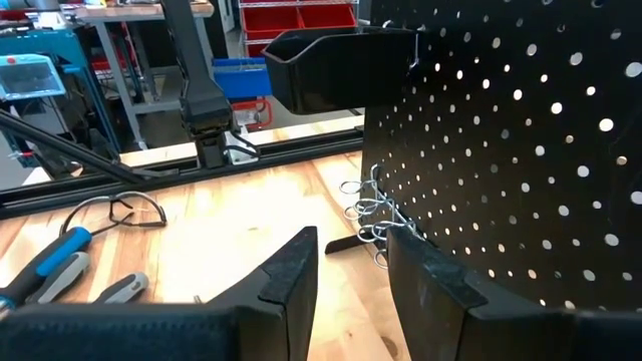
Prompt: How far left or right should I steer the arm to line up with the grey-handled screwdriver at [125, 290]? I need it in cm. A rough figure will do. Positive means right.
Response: -24

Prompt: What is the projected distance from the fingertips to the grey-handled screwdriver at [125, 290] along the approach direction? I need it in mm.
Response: 207

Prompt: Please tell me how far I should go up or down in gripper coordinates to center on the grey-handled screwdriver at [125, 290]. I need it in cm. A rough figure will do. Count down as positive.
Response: 19

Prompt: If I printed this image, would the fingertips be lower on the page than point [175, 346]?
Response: no

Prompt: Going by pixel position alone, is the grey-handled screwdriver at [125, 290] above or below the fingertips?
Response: below

